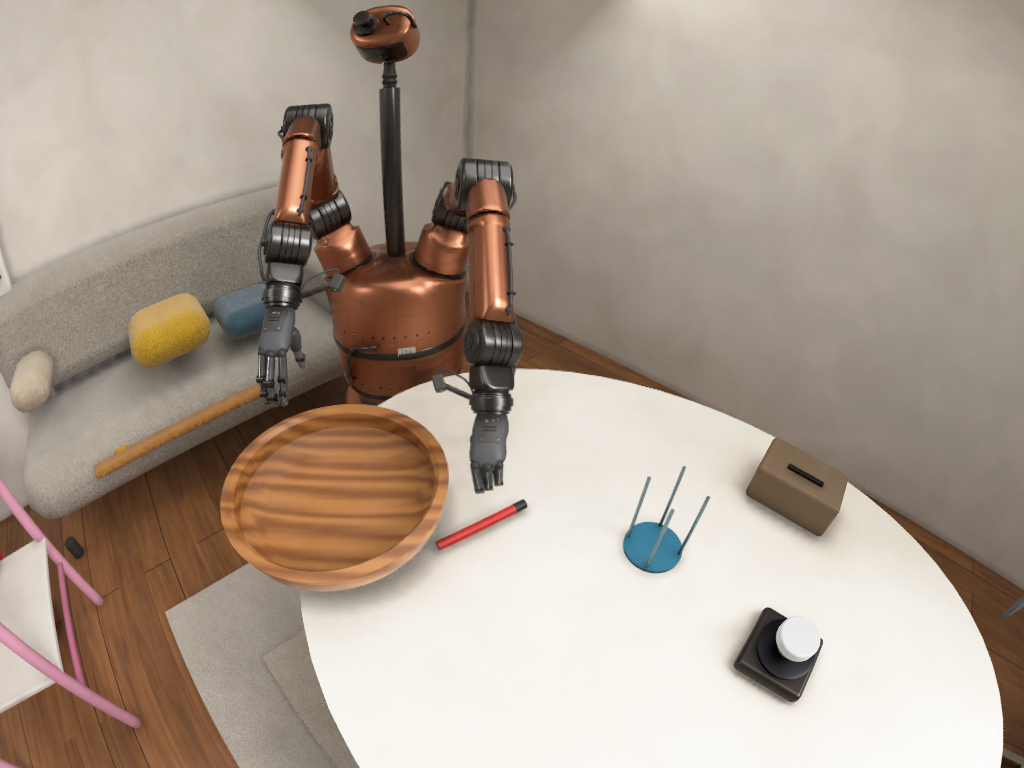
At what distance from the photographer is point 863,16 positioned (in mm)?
908

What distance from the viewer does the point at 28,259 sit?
3.498 ft

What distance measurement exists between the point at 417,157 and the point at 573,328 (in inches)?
53.26

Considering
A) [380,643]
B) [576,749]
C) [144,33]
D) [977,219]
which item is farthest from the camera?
[144,33]

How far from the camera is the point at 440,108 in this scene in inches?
90.65

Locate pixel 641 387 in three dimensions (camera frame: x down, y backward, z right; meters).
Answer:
(0.008, -1.052, 0.306)

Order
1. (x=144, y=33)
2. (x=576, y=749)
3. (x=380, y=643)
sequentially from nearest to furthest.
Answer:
(x=576, y=749)
(x=380, y=643)
(x=144, y=33)

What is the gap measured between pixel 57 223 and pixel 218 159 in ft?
2.608

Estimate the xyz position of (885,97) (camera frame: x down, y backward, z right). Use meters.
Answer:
(-1.033, -1.019, 1.346)

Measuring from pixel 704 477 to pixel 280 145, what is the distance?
7.171ft

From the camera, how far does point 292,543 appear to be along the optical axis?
63.2cm

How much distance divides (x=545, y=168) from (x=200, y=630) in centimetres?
257.3

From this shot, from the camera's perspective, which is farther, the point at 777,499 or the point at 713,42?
the point at 713,42

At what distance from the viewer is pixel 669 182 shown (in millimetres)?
1834

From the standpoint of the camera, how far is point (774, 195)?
152.6 cm

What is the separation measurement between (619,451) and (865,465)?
161.8 centimetres

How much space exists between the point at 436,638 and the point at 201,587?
1237mm

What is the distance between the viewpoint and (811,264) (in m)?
1.533

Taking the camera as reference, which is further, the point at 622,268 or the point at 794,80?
the point at 622,268

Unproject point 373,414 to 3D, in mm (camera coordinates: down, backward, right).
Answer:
(56, -805, -252)

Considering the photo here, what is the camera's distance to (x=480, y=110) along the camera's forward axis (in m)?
2.383

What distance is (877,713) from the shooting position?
0.393m
